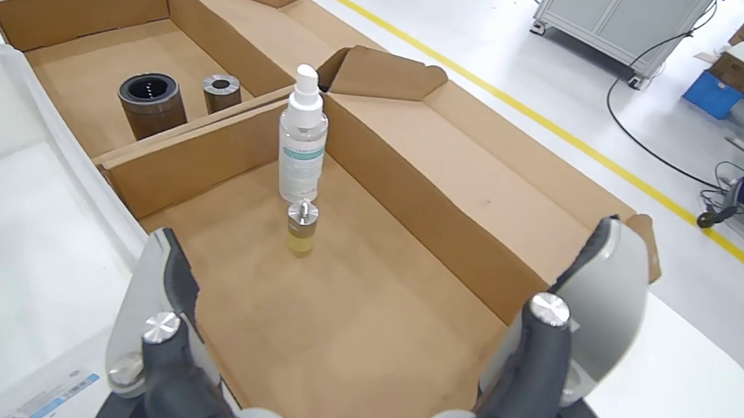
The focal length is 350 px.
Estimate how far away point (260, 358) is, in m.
0.262
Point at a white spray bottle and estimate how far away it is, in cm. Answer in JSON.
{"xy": [303, 140], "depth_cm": 29.0}
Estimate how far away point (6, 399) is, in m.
0.149
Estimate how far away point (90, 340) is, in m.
0.166
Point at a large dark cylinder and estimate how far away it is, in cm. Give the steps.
Pixel: (148, 105)
Edge pixels: (125, 112), (180, 92)
Apparent size = sqrt((180 - 125)^2 + (112 - 92)^2) = 59 px
Actual size ≈ 5.1 cm
Depth = focal length * actual size / apparent size = 350 * 5.1 / 59 = 30.3 cm
